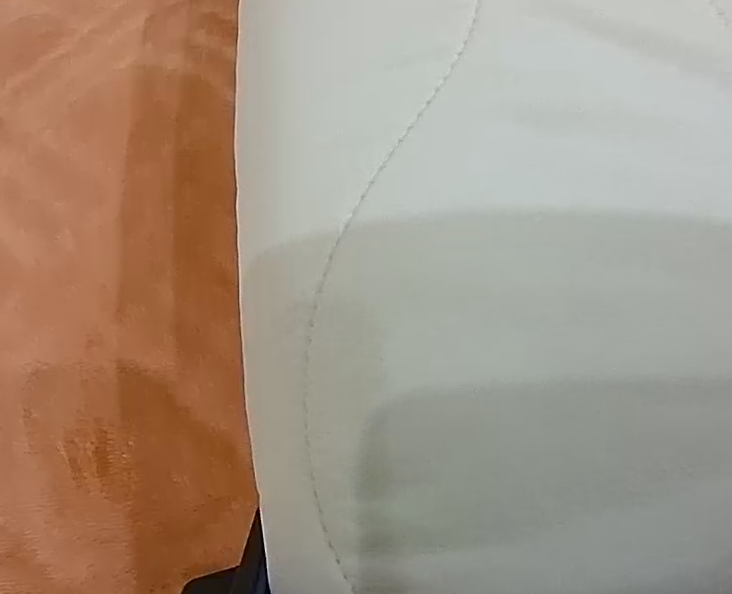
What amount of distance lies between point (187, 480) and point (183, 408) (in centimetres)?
1.9

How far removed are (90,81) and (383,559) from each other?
0.210 m

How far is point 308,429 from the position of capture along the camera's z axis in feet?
0.224

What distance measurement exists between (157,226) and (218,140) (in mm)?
37

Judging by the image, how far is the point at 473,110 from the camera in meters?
0.068

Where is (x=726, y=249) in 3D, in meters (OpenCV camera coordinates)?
(0.043, -0.007, 0.064)

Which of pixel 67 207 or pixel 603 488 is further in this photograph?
pixel 67 207

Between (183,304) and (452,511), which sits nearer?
(452,511)

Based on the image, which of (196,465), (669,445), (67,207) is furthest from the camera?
(67,207)

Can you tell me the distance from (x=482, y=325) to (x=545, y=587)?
0.102ft

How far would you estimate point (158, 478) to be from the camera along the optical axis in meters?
0.139

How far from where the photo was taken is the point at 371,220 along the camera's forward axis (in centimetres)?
6.7

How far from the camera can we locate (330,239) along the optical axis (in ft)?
0.224

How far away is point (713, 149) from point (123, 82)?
0.202 metres

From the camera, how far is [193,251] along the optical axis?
0.554ft

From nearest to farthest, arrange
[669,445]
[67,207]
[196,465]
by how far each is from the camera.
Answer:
[669,445] < [196,465] < [67,207]

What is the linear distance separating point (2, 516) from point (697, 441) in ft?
0.504

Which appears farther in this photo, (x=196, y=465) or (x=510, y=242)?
(x=196, y=465)

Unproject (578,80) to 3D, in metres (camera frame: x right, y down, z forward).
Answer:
(0.025, -0.027, 0.067)

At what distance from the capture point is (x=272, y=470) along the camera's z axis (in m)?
0.073

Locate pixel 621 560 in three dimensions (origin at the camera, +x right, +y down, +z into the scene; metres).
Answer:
(0.030, 0.029, 0.061)

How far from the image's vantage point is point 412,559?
6.4 cm

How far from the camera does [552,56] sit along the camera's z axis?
68mm
